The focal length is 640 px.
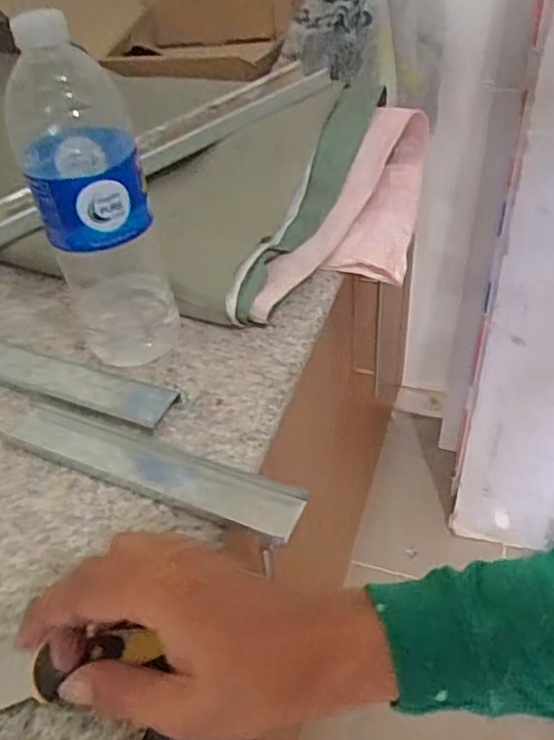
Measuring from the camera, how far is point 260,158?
685 mm

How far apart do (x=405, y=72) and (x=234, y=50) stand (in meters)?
0.391

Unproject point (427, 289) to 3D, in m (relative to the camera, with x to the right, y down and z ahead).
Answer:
(0.315, -0.169, 1.346)

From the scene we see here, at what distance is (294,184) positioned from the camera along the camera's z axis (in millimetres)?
707

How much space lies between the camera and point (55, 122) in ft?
1.298

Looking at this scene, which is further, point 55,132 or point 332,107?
point 332,107

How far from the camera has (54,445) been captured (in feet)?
1.508

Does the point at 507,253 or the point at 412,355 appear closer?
the point at 507,253

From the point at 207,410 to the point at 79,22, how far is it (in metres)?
0.899

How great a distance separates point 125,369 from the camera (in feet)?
1.681

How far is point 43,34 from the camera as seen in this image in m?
0.368

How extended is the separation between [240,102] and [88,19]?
0.533 metres

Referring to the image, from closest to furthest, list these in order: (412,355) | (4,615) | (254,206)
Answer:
(4,615), (254,206), (412,355)

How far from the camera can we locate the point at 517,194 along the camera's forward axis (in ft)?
3.015

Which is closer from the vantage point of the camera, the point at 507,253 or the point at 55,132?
the point at 55,132

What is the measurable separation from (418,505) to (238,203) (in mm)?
983

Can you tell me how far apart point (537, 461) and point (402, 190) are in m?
0.752

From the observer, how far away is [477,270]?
130.0 centimetres

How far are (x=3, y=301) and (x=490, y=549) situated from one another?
3.728 feet

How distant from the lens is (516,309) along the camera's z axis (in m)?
1.032

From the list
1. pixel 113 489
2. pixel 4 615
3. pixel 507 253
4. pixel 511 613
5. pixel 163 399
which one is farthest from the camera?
pixel 507 253

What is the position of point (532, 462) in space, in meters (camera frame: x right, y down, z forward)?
(0.479, 0.174, 1.206)

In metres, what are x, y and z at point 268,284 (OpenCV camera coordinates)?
(-0.007, -0.073, 0.548)
